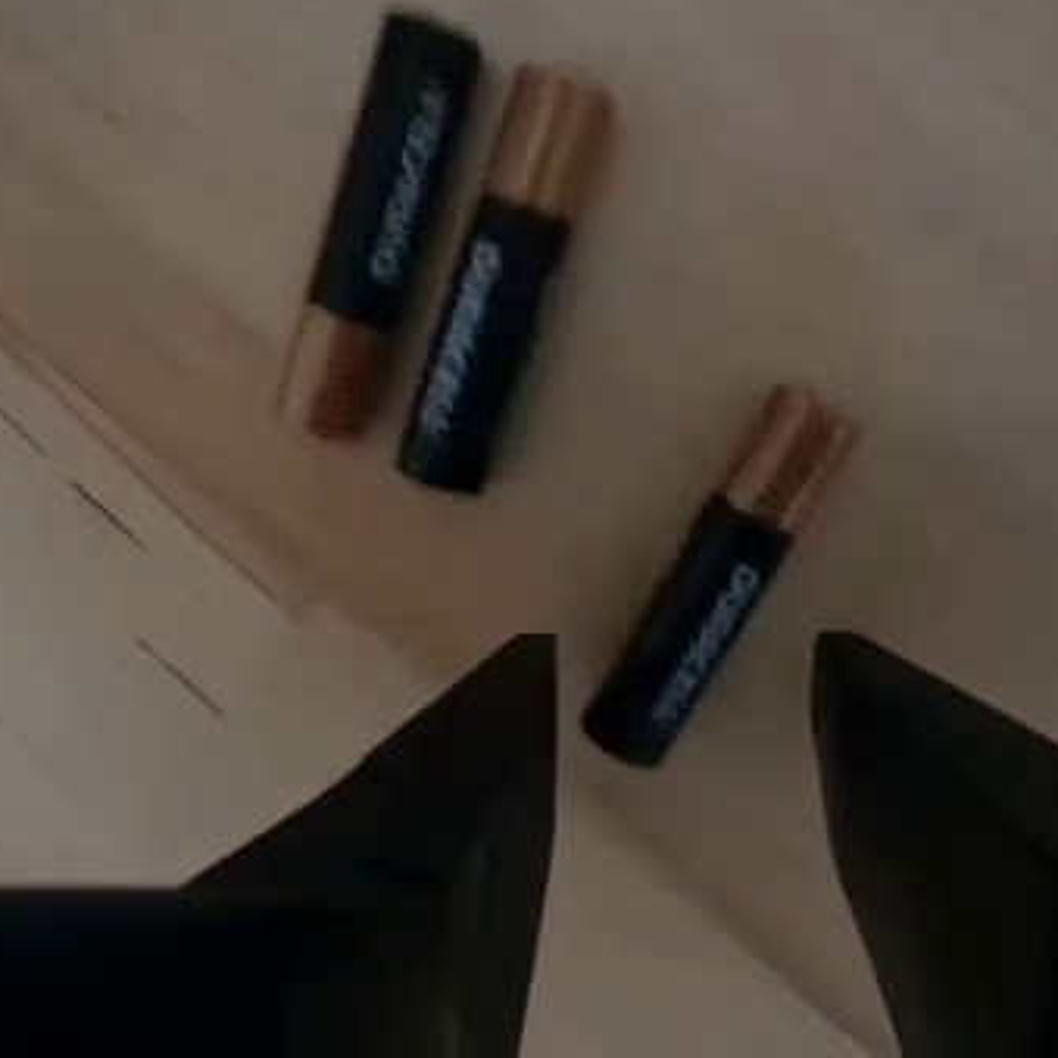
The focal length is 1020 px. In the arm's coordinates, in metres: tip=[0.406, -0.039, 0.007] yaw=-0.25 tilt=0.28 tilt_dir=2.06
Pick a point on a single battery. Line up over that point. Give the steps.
Single battery: pixel (710, 572)
Spot straight below the gripper: (678, 681)
Gap right in the image ≈ 0.004 m
Gap up in the image ≈ 0.013 m
Image right, in the arm's axes = (cos(yaw), sin(yaw)) = (cos(-0.25), sin(-0.25)) = (0.969, -0.247)
Image up, in the arm's axes = (-sin(yaw), cos(yaw)) = (0.247, 0.969)
Move = gap right × image right + gap up × image up = 0.004 × (0.969, -0.247) + 0.013 × (0.247, 0.969) = (0.007, 0.012) m
New position = tip + move = (0.406, -0.039) + (0.007, 0.012) = (0.413, -0.027) m
Length of the move = √(0.007² + 0.012²) = 0.014 m
Lined up before the move (within 0.02 m)? 0.014 < 0.02, so yes
